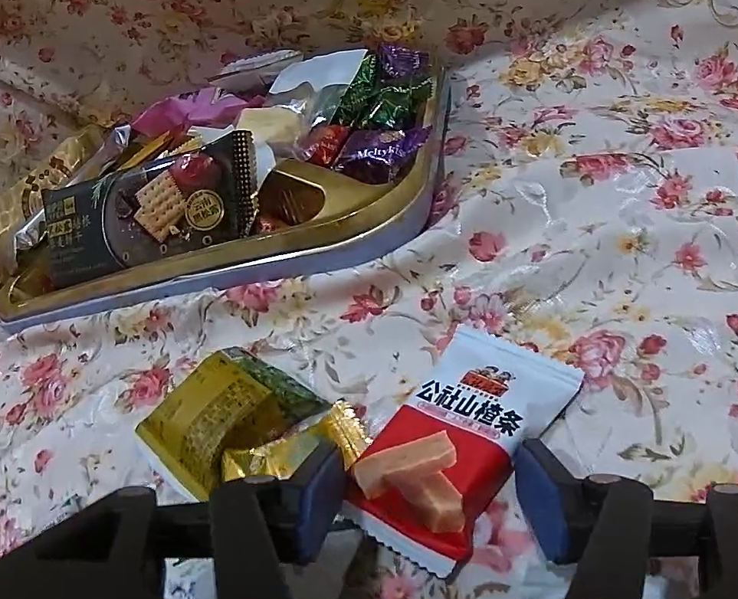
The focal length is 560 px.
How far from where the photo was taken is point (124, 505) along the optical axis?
8.3 centimetres

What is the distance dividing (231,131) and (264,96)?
0.280 feet

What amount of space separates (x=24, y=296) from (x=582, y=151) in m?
0.34

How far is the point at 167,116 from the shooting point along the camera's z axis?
346 mm

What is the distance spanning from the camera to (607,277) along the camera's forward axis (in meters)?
0.20

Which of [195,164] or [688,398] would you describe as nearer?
[688,398]

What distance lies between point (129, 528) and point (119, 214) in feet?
0.77

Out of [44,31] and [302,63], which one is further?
[44,31]

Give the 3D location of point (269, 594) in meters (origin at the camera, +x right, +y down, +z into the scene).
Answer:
(-0.012, 0.034, 0.060)

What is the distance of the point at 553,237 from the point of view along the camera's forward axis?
222 mm

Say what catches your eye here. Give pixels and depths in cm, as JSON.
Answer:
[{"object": "flowered cloth", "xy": [686, 304], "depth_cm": 17.9}]

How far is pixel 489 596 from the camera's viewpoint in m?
0.14

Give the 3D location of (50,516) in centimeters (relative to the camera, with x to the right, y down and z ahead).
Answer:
(-14.7, 9.6, 21.8)

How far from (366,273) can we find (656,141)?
162mm

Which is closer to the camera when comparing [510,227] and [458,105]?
[510,227]

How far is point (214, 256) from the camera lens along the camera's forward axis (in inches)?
10.08

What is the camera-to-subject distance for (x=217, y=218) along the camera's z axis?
0.870ft

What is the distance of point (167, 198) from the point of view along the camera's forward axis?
0.874ft
